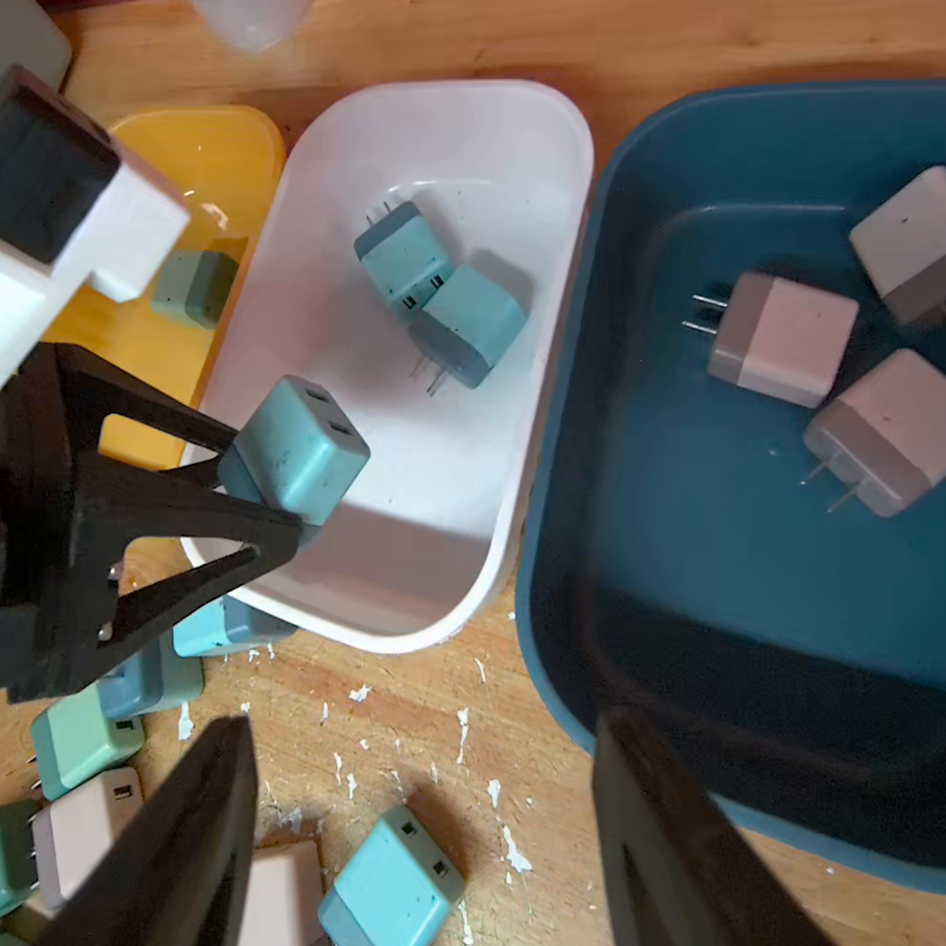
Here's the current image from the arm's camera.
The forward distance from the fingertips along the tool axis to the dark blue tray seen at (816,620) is 12.3 centimeters.
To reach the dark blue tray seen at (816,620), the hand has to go right.
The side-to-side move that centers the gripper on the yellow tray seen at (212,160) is 14.4 centimeters left.
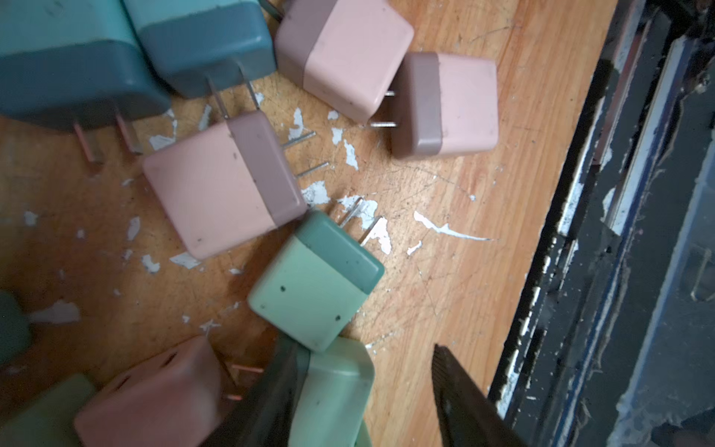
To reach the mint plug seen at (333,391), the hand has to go left.
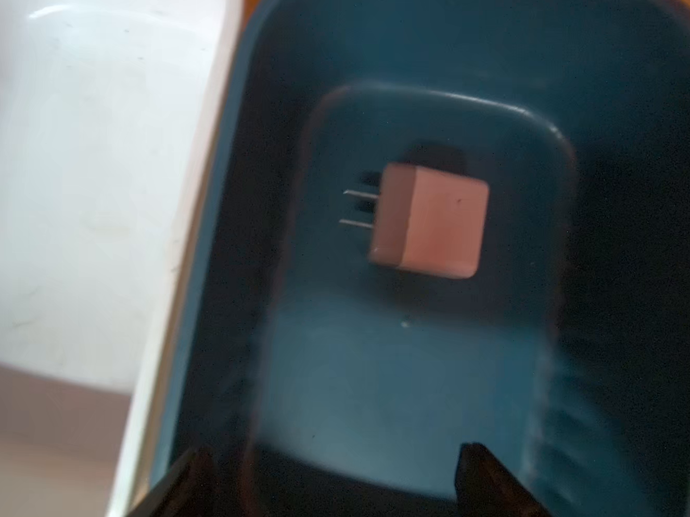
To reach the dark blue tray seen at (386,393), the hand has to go right.
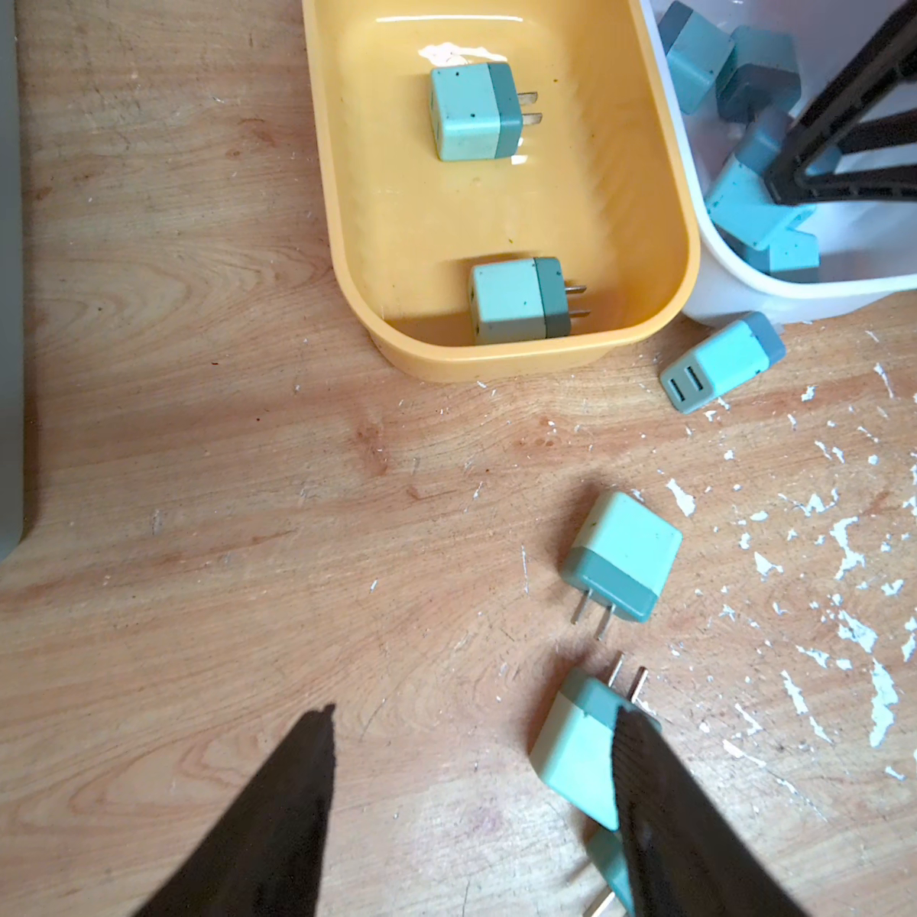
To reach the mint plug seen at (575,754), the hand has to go right.
